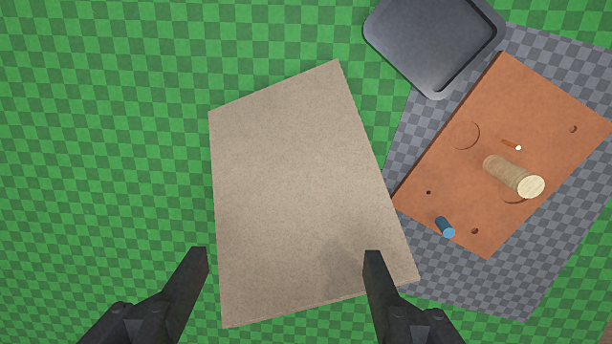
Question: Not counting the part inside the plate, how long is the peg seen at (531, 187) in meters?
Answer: 0.068

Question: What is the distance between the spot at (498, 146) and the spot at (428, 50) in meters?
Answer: 0.137

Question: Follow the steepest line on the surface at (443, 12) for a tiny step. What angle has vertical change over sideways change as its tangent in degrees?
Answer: 0

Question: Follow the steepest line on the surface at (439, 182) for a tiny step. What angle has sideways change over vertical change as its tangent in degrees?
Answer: 90

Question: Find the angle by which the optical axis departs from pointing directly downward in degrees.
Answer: 20

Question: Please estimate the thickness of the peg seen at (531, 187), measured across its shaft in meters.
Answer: 0.024

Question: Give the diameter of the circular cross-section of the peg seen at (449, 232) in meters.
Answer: 0.014

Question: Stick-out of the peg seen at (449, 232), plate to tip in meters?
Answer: 0.028

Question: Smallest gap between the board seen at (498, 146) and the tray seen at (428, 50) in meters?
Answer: 0.011

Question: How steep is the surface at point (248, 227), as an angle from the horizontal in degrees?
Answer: 46

